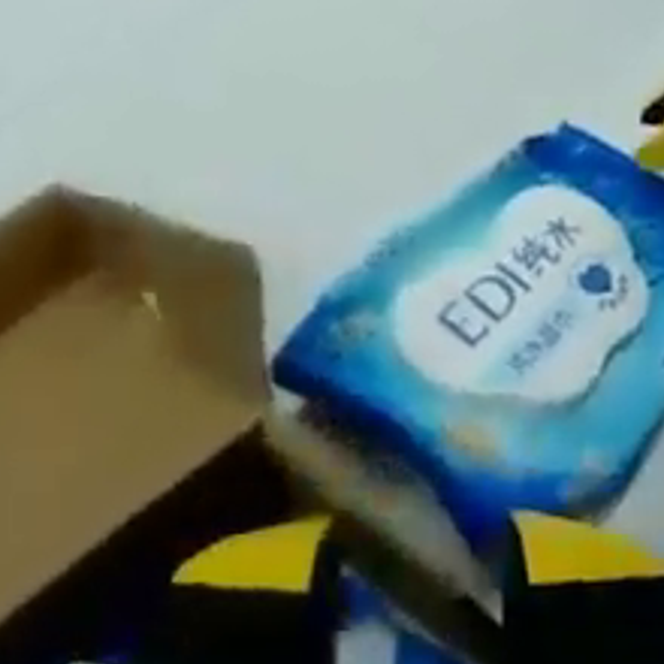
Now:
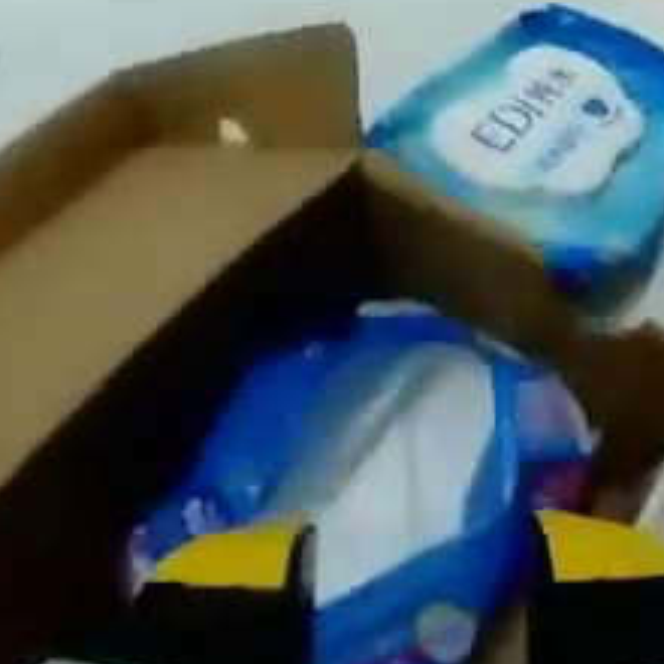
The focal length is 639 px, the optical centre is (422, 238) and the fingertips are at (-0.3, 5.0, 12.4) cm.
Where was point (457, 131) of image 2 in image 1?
[422, 313]
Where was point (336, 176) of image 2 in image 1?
[226, 446]
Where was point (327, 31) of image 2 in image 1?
[231, 250]
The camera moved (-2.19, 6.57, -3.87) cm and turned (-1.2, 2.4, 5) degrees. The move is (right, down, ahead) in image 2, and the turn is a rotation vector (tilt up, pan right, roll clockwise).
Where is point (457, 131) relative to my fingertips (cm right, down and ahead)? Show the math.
Same point in image 1: (422, 313)
Lens distortion: small
Corrected for the turn = (422, 313) rotated by (1.2, -2.4, -5) degrees = (401, 300)
Parallax in y = 300 − 131 = 169 px
Pixels from centre = 300 − 238 = 62 px
Depth = (focal length × move down − pixels from centre × move ahead) / parallax = (639 × 6.57 − 62 × (-3.87)) / 169 = (4198.23 − (-239.94)) / 169 = 4438.17 / 169 = 26.3 cm
Right of the camera = (x − centre x) × depth / focal length = (457 − 422) × 26.3 / 639 = 1.4 cm
Down from the camera = (y − centre y) × depth / focal length = (131 − 238) × 26.3 / 639 = -4.4 cm
Offset = (right, down, depth) − fingertips = (1.4, -4.4, 26.3) − (-0.3, 5.0, 12.4) = (1.7, -9.4, 13.9) cm
If I closed now, would that point be between the fingertips? no
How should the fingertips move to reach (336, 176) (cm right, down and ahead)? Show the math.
Same point in image 1: (226, 446)
Lens distortion: noticeable, but triangulation still works here
Corrected for the turn = (226, 446) rotated by (1.2, -2.4, -5) degrees = (216, 451)
Parallax in y = 451 − 176 = 275 px
Pixels from centre = 451 − 238 = 213 px
Depth = (focal length × move down − pixels from centre × move ahead) / parallax = (639 × 6.57 − 213 × (-3.87)) / 275 = (4198.23 − (-824.31)) / 275 = 5022.54 / 275 = 18.3 cm
Right of the camera = (x − centre x) × depth / focal length = (336 − 422) × 18.3 / 639 = -2.5 cm
Down from the camera = (y − centre y) × depth / focal length = (176 − 238) × 18.3 / 639 = -1.8 cm
Offset = (right, down, depth) − fingertips = (-2.5, -1.8, 18.3) − (-0.3, 5.0, 12.4) = (-2.2, -6.8, 5.9) cm
If I closed now, would that point be between the fingertips? no
